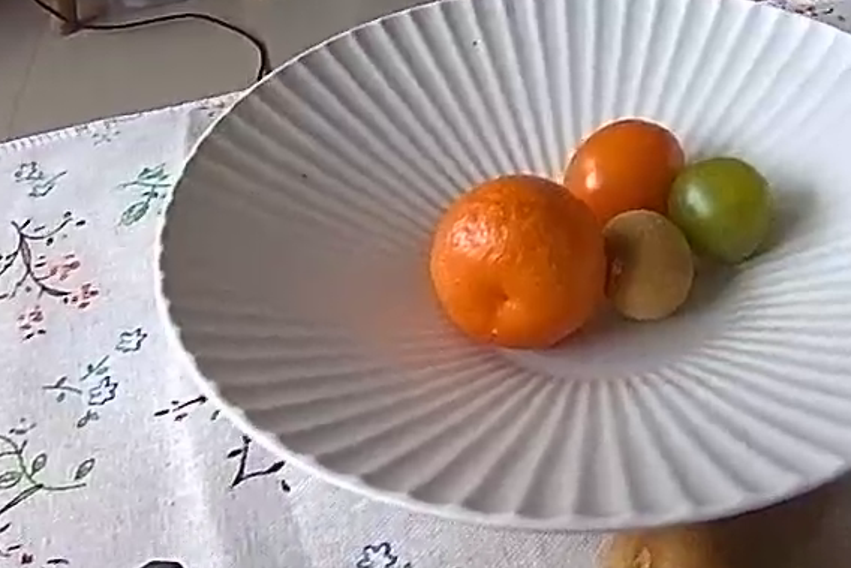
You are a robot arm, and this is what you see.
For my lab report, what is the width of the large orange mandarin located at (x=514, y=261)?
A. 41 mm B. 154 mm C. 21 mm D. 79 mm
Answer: A
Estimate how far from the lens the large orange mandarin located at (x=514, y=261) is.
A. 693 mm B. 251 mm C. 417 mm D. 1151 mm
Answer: B
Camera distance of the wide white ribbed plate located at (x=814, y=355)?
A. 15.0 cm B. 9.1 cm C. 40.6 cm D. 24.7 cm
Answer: D
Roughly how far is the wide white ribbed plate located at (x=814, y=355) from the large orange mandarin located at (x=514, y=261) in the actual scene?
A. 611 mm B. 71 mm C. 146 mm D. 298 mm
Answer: B
